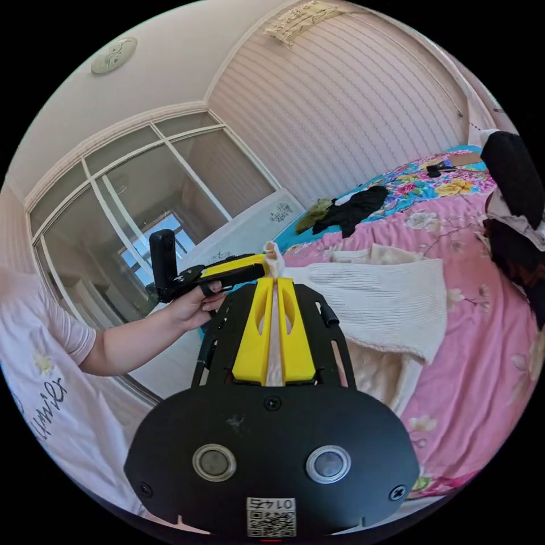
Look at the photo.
- Determine whether the spot at x=388, y=197 is positioned at a distance of less than 10 inches from the camera.
- Nope.
- Determine whether the spot at x=359, y=175 is positioned at a distance of less than 20 inches from the camera.
- Nope.
- Determine whether the spot at x=325, y=225 is positioned at a distance of less than 20 inches from the camera.
- Nope.
- Determine whether the spot at x=327, y=407 is positioned at a distance of less than 0.8 inches from the camera.
- Nope.
- Determine whether the spot at x=275, y=158 is positioned at a distance of less than 90 inches from the camera.
- Yep.
- Determine whether the spot at x=322, y=359 is positioned at a distance of less than 4 inches from the camera.
- Yep.
- Range to the spot at x=373, y=225?
- Approximately 23.5 inches.
